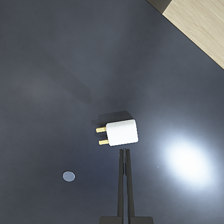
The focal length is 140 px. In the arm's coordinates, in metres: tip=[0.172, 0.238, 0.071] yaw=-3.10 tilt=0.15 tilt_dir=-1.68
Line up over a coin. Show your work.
Coin: pixel (68, 176)
Where the gripper would land: (123, 137)
Offset right in the picture ~ -0.101 m
Offset up in the picture ~ -0.086 m
Picture right, in the arm's axes = (cos(yaw), sin(yaw)) = (cos(-3.10), sin(-3.10)) = (-0.999, -0.042)
Picture up, in the arm's axes = (-sin(yaw), cos(yaw)) = (0.042, -0.999)
Move = offset right * picture right + offset up * picture up = -0.101 * (-0.999, -0.042) + (-0.086) * (0.042, -0.999) = (0.097, 0.090) m
New position = tip + move = (0.172, 0.238) + (0.097, 0.090) = (0.269, 0.328) m
Length of the move = sqrt(0.097**2 + 0.090**2) = 0.132 m
Lined up to begin with (within 0.02 m)? 0.132 >= 0.02, so no
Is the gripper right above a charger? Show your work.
Charger: pixel (119, 132)
Where the gripper would land: (123, 137)
Offset right in the picture ~ -0.006 m
Offset up in the picture ~ 0.008 m
Picture right, in the arm's axes = (cos(yaw), sin(yaw)) = (cos(-3.10), sin(-3.10)) = (-0.999, -0.042)
Picture up, in the arm's axes = (-sin(yaw), cos(yaw)) = (0.042, -0.999)
Move = offset right * picture right + offset up * picture up = -0.006 * (-0.999, -0.042) + 0.008 * (0.042, -0.999) = (0.006, -0.008) m
New position = tip + move = (0.172, 0.238) + (0.006, -0.008) = (0.178, 0.230) m
Length of the move = sqrt(0.006**2 + (-0.008)**2) = 0.010 m
Lined up (within 0.02 m)? 0.010 < 0.02, so yes
